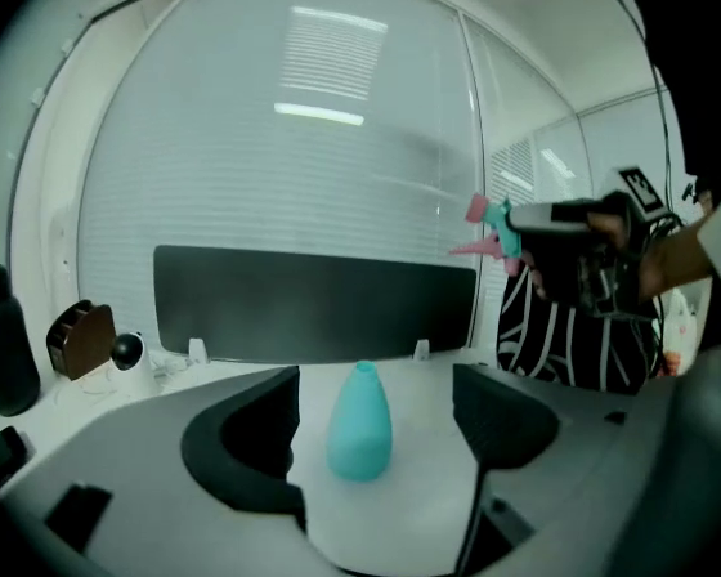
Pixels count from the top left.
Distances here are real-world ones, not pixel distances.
the point at column 205, row 332 to the point at column 525, row 186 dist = 116.8 cm
the point at column 424, row 128 to the point at column 223, row 219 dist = 59.0 cm
the point at column 394, row 293 to the point at column 323, row 178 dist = 32.0 cm
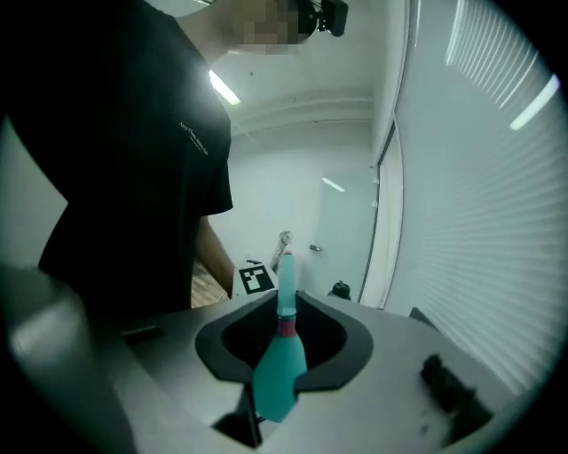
the point at column 254, row 303 to the point at column 274, row 209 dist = 216.2 cm
the point at column 296, row 155 to the point at column 406, row 249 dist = 203.9 cm
the point at column 338, row 274 to the point at column 327, row 153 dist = 181.8 cm
